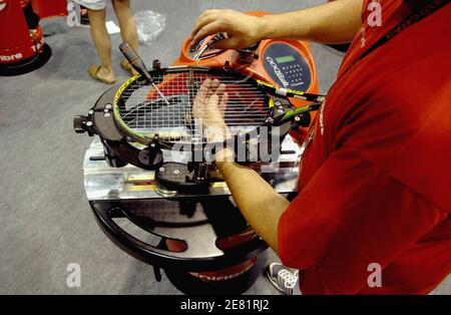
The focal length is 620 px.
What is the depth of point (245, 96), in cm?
137.9
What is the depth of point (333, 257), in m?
1.03
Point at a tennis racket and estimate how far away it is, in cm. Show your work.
Position in the image: (179, 95)
Edges: (113, 103), (320, 105)
Apparent size = √((320 - 113)² + (105 - 103)²) = 207 px
Physical size ≈ 45.0 cm
Distance from the camera = focal length × physical size / apparent size = 620 × 45.0 / 207 = 134.8 cm
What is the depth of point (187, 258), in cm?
127.7
